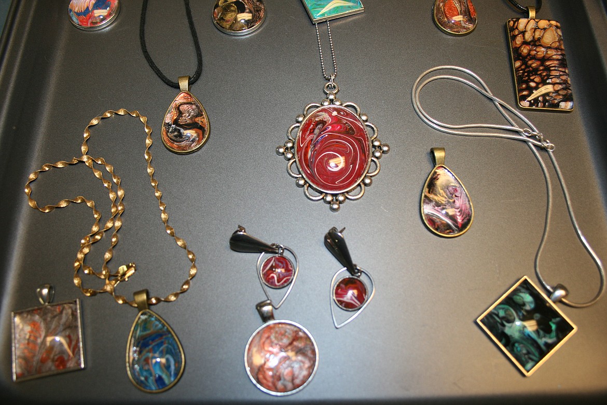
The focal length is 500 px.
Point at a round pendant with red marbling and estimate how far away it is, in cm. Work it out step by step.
Position in the image: (332, 149)
Edge pixels: (329, 105), (336, 192)
Size in the image = √((336 − 329)² + (192 − 105)²) = 87 px
Physical size ≈ 4.4 cm
Distance = focal length × physical size / size in the image = 500 × 4.4 / 87 = 25.3 cm
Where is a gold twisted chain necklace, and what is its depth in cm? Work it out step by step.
Position in the image: (112, 279)
Edge pixels: (85, 128), (163, 390)
Size in the image = √((163 − 85)² + (390 − 128)²) = 273 px
Physical size ≈ 12.2 cm
Distance = focal length × physical size / size in the image = 500 × 12.2 / 273 = 22.3 cm
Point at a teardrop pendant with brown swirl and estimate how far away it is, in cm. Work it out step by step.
Position in the image: (445, 200)
Edge pixels: (435, 147), (453, 237)
Size in the image = √((453 − 435)² + (237 − 147)²) = 92 px
Physical size ≈ 4.3 cm
Distance = focal length × physical size / size in the image = 500 × 4.3 / 92 = 23.4 cm
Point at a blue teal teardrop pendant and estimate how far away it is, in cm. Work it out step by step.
Position in the image: (153, 350)
Edge pixels: (142, 289), (160, 391)
Size in the image = √((160 − 142)² + (391 − 289)²) = 104 px
Physical size ≈ 4.5 cm
Distance = focal length × physical size / size in the image = 500 × 4.5 / 104 = 21.6 cm
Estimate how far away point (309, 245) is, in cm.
23.8
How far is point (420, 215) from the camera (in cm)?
24.2
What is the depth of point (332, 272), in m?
0.23
